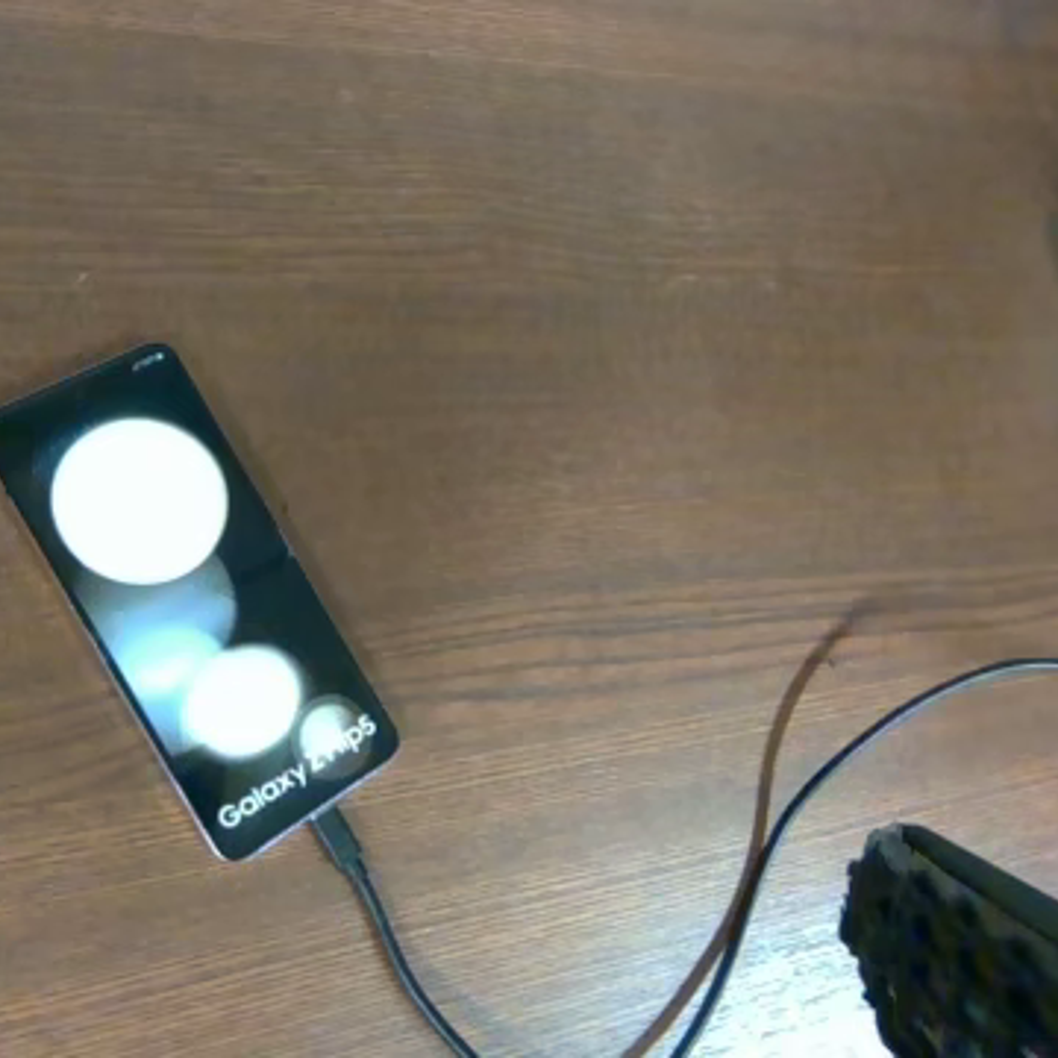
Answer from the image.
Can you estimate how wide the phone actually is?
I'd put it at 0.069 m.
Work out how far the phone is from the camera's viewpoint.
The camera is 0.314 m from the phone.
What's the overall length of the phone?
Looks like 0.164 m.
